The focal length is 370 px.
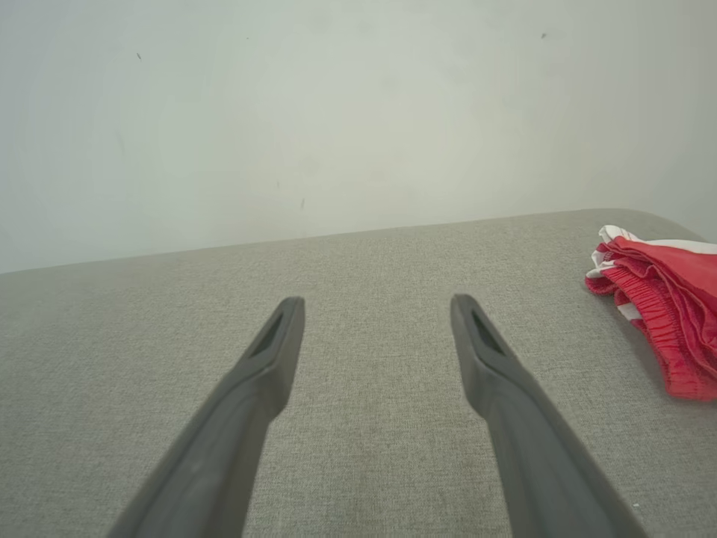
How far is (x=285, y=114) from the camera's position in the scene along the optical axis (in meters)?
0.577

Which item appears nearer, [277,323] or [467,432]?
[277,323]

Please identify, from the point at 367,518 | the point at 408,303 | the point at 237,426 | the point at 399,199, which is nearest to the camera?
the point at 237,426

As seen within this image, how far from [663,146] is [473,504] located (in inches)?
25.06

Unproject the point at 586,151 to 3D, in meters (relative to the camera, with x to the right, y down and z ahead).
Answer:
(0.357, -0.186, 0.548)

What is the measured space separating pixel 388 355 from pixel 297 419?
2.88 inches

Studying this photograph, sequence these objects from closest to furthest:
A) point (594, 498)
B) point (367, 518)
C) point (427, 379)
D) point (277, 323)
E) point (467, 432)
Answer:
point (594, 498), point (277, 323), point (367, 518), point (467, 432), point (427, 379)

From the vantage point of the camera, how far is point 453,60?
52.1 centimetres

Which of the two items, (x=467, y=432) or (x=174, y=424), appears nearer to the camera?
(x=467, y=432)

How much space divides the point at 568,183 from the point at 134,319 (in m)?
0.621

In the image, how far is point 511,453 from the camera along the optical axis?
65 millimetres

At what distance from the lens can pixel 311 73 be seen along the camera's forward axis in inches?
21.62

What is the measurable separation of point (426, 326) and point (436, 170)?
1.266ft

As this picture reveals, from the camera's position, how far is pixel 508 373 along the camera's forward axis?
76mm

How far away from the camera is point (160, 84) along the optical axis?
22.69 inches

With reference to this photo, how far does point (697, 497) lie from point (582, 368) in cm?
8.6

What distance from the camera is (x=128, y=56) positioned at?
1.848 ft

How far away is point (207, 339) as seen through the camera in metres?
0.299

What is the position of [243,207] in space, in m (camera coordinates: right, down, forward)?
(-0.196, -0.105, 0.648)

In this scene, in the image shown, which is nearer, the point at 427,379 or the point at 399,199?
the point at 427,379

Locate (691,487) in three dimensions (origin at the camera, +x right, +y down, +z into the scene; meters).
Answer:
(0.160, 0.105, 0.147)

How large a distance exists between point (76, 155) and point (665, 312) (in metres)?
0.809

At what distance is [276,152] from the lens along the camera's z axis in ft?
1.980
